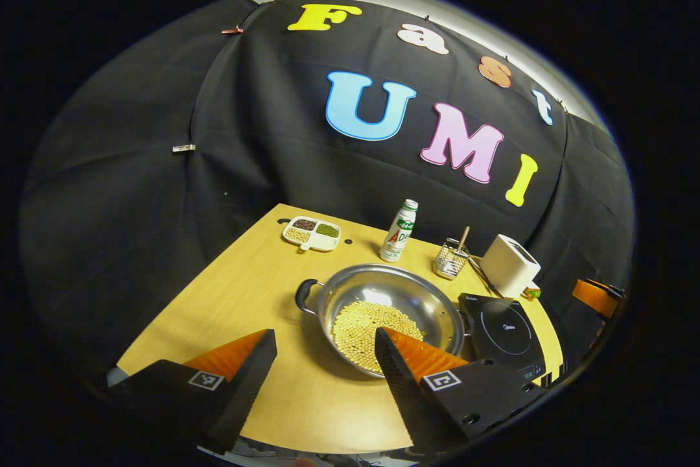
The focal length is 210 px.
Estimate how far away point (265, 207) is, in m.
0.816
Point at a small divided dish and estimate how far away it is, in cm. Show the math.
Position in the image: (310, 232)
Edges: (285, 227), (338, 242)
Apparent span = √((338 − 285)² + (242 − 227)²) = 55 px
True span ≈ 16.6 cm
Distance from the camera = focal length × true span / apparent span = 210 × 16.6 / 55 = 63.4 cm
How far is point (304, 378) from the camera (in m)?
0.239
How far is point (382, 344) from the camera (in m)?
0.123
